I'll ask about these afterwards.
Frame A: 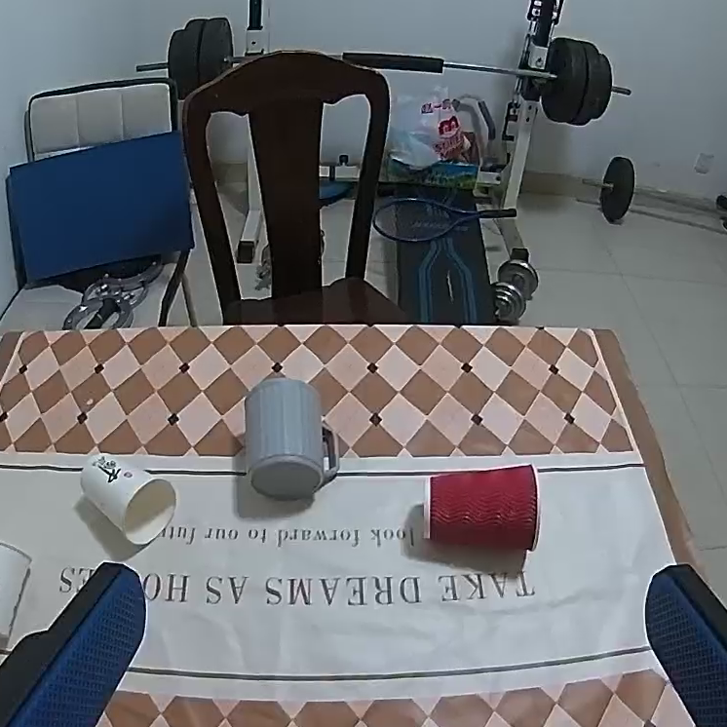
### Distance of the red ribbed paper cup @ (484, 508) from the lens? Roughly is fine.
56 cm

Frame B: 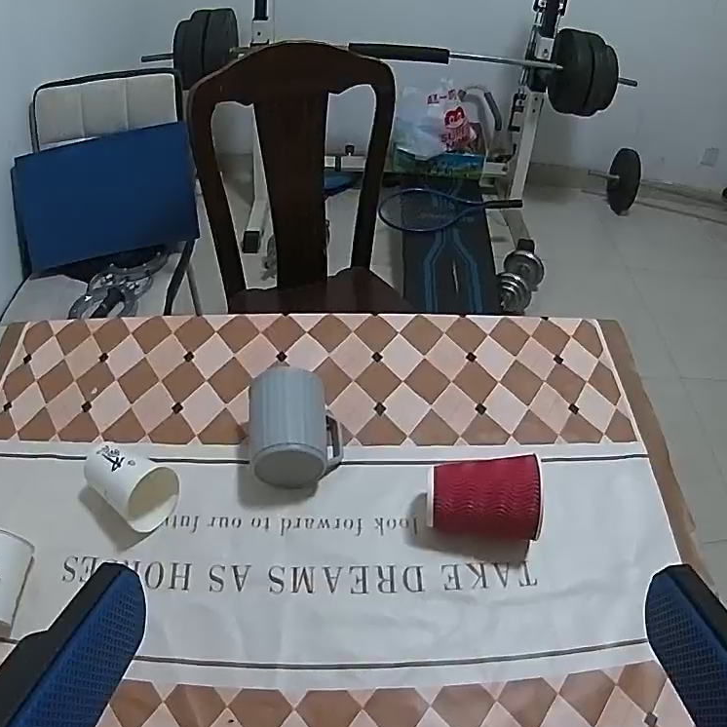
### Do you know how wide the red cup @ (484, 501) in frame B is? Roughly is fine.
11 cm

